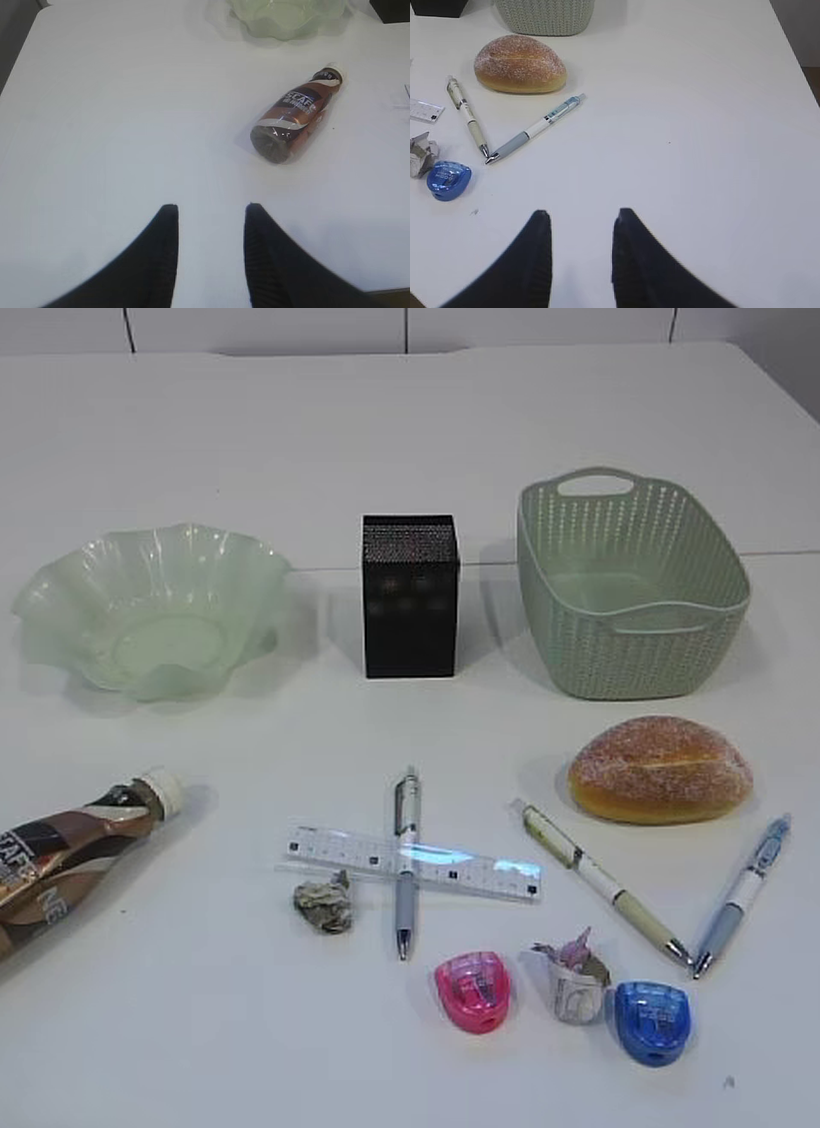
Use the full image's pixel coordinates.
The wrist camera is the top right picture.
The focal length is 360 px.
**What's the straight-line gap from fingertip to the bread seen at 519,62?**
Something like 0.330 metres.

